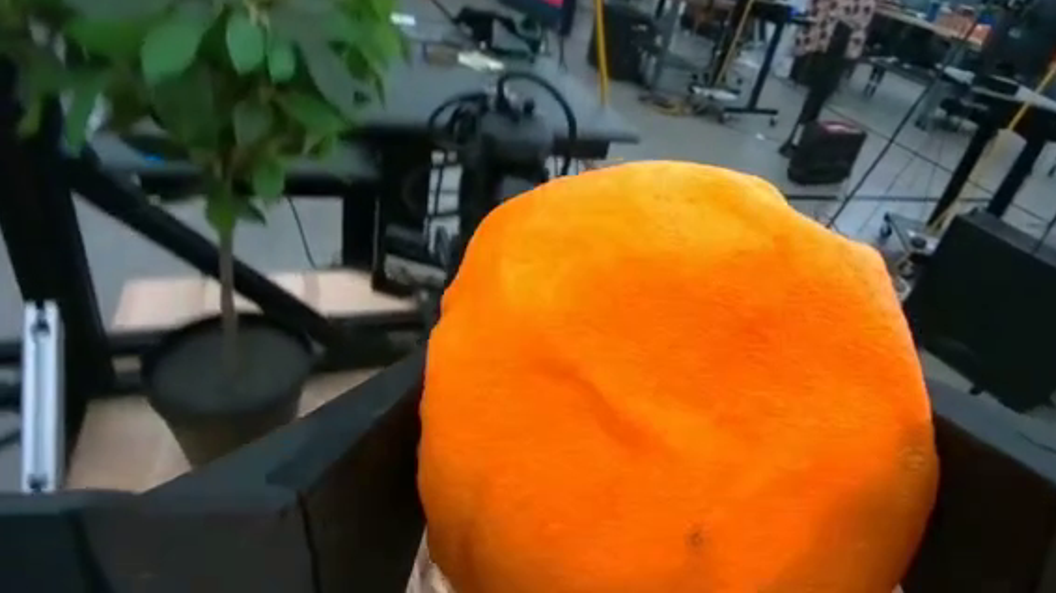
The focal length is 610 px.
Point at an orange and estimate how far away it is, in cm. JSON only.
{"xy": [678, 444], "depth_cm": 7.0}
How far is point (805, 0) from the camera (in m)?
4.291
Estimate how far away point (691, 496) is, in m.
0.068
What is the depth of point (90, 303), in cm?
48.7
